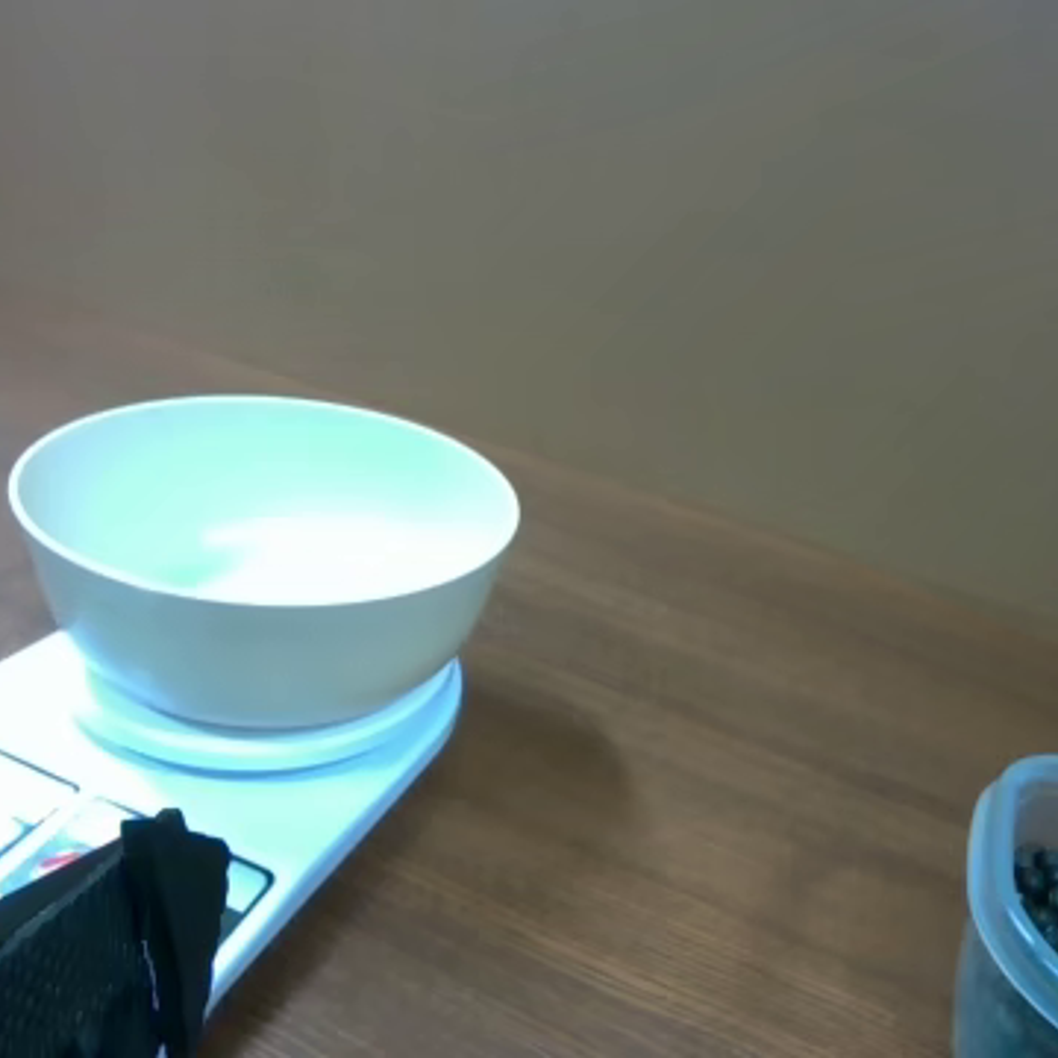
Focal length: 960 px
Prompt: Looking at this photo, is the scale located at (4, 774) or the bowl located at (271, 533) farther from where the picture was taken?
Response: The bowl.

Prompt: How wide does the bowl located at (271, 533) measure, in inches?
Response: 5.3 in.

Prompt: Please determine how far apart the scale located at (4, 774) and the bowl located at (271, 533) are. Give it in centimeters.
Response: 13.7 cm.

